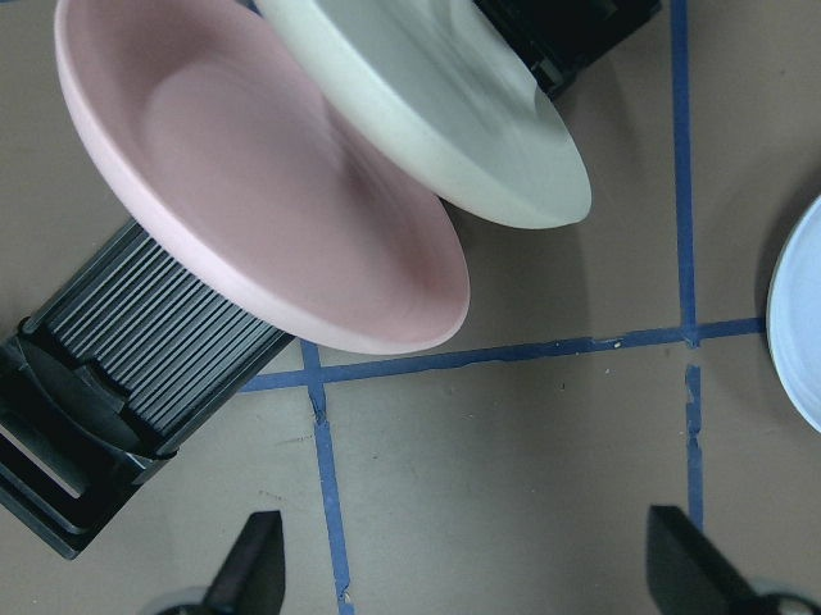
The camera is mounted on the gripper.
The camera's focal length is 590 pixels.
sideways move to the plate at x=212, y=135: 9.3cm left
the plate at x=212, y=135 distance along gripper axis: 9.1cm
